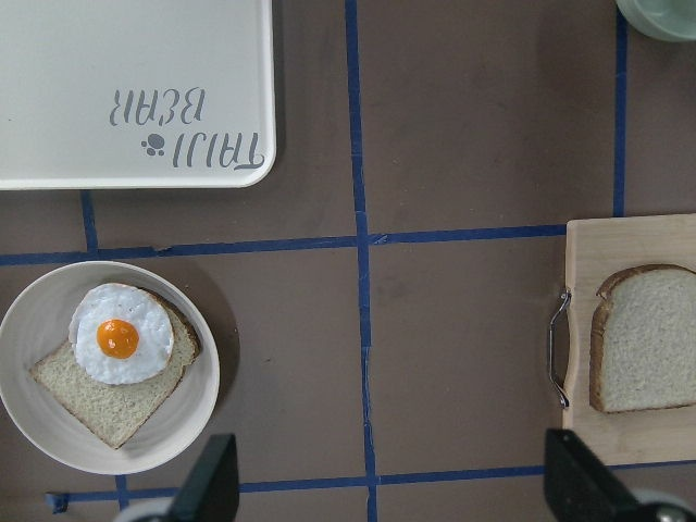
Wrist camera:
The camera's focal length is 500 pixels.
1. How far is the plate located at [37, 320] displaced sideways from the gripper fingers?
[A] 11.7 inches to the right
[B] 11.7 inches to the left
B
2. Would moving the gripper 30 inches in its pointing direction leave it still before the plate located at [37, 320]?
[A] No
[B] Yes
A
